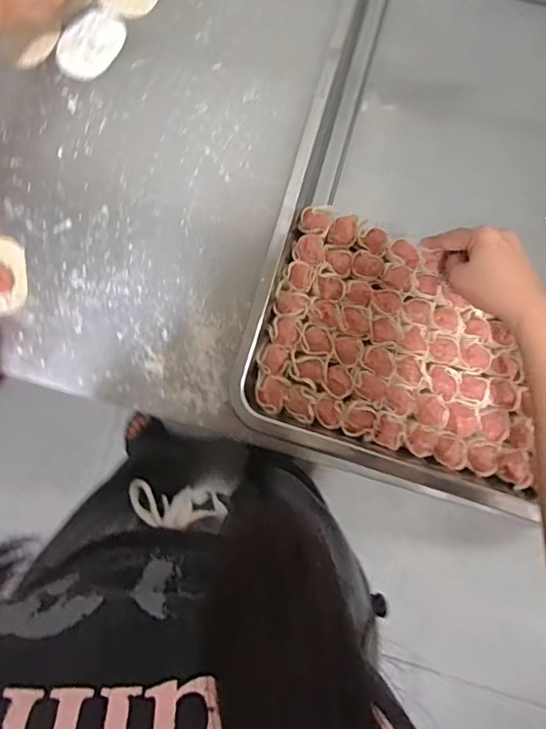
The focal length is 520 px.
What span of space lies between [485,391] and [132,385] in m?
0.34

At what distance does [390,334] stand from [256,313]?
128 millimetres

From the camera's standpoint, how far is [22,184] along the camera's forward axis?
52.3 cm

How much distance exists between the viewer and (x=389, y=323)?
0.51 metres

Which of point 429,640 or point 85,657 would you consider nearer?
point 85,657

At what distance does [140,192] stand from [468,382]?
1.235 ft

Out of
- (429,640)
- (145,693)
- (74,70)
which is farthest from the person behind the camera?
(429,640)

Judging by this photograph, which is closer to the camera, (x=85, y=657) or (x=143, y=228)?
(x=85, y=657)

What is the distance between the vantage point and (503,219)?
55.7cm

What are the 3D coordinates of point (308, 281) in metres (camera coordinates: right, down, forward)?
(0.033, -0.083, 0.503)

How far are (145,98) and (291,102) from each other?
165 millimetres

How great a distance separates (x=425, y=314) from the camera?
1.688ft

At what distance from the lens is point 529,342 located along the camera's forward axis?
41.1 centimetres

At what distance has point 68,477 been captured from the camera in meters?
1.27

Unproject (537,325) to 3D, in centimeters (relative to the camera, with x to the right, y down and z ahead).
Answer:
(19.6, -3.4, 40.7)

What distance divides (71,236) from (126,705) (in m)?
0.43

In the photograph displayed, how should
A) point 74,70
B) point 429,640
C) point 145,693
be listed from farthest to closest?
point 429,640, point 74,70, point 145,693

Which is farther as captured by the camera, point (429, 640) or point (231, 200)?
point (429, 640)

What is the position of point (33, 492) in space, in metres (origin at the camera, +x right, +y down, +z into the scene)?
(-0.548, 0.274, 1.245)

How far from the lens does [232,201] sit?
1.759 ft

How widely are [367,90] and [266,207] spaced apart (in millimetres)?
178

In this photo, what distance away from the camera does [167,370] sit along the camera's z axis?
53.5 centimetres

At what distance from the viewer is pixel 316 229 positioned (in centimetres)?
50.5
